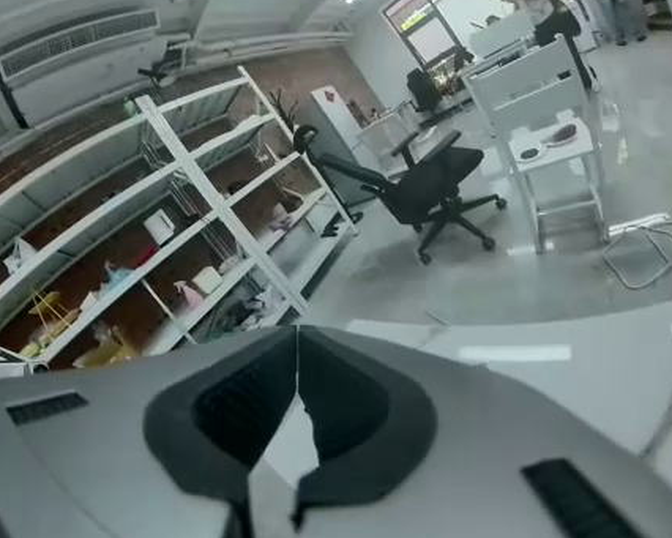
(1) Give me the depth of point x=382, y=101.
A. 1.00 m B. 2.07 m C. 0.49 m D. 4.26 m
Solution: D
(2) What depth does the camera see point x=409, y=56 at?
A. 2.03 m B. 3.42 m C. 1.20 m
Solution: B
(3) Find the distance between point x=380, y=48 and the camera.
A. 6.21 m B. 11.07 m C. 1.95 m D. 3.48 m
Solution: D
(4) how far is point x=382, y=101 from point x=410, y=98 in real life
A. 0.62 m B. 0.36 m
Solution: A
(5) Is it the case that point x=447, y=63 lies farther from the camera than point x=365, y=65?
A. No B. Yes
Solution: A
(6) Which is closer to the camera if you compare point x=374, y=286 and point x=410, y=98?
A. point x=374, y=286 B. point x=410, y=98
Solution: A
